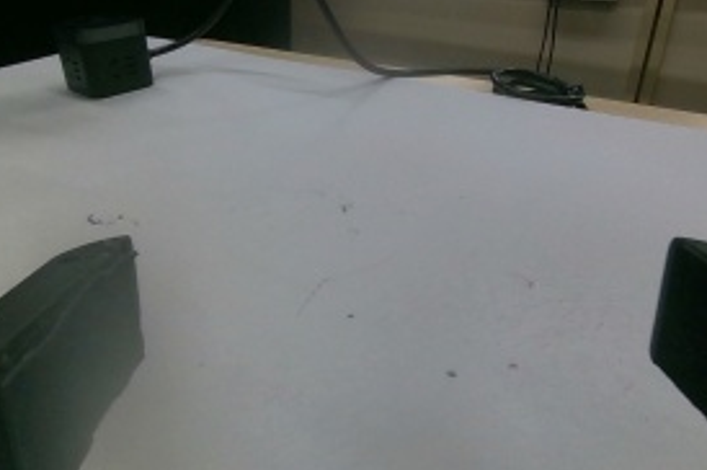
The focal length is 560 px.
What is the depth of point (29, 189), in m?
0.32
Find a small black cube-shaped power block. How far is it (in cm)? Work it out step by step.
Location: (101, 42)
Edges: (64, 64), (145, 47)
Apparent span = sqrt((145 - 64)^2 + (64 - 47)^2) = 83 px
Real span ≈ 6.7 cm
Distance = focal length * real span / apparent span = 560 * 6.7 / 83 = 45.2 cm
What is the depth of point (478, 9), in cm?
150.8
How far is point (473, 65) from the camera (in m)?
1.58
